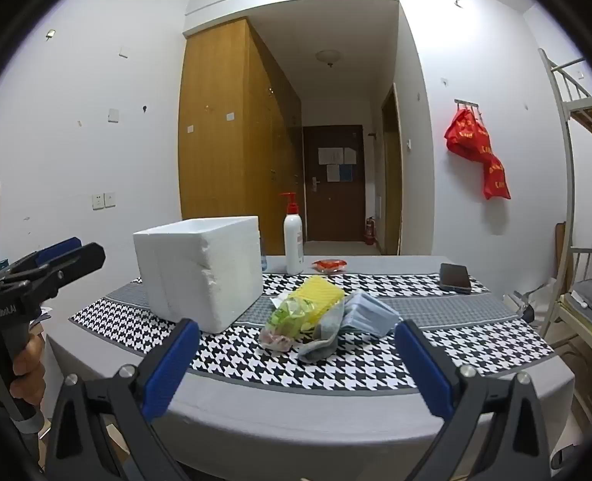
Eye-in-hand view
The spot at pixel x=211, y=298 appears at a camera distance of 32 cm.
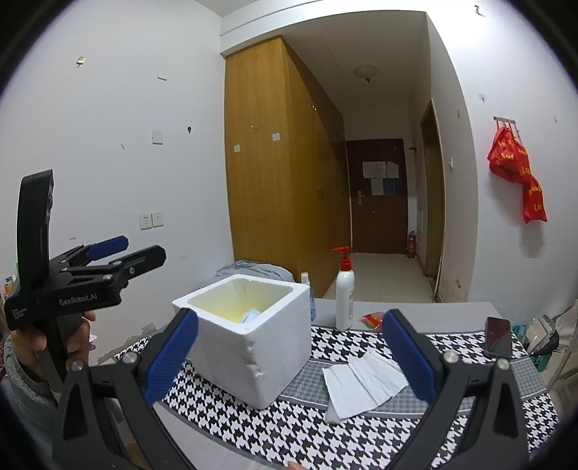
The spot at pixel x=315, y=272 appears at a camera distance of 213 cm.
